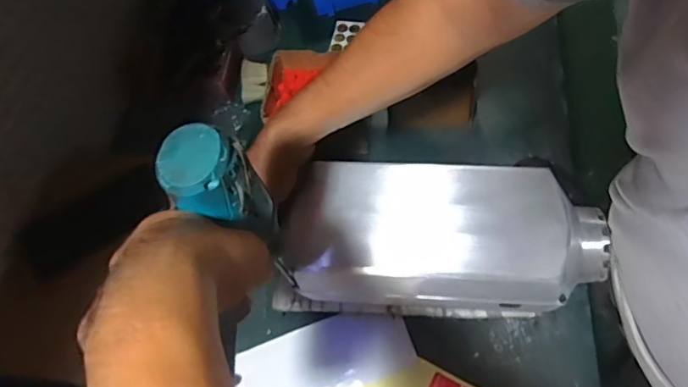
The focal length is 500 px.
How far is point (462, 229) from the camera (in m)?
0.519
